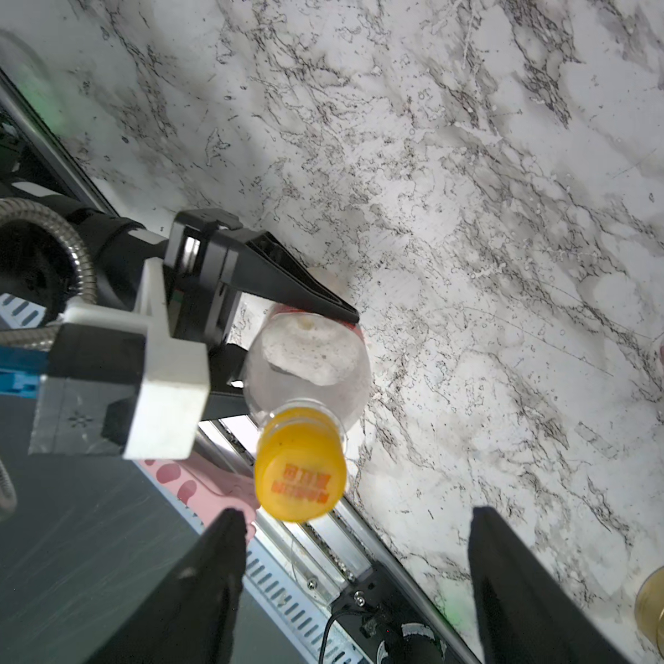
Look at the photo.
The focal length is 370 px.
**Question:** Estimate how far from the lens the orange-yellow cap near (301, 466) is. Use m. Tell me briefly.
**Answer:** Around 0.118 meters.

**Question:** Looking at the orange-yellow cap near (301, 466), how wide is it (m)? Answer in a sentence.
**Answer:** It measures about 0.029 meters.

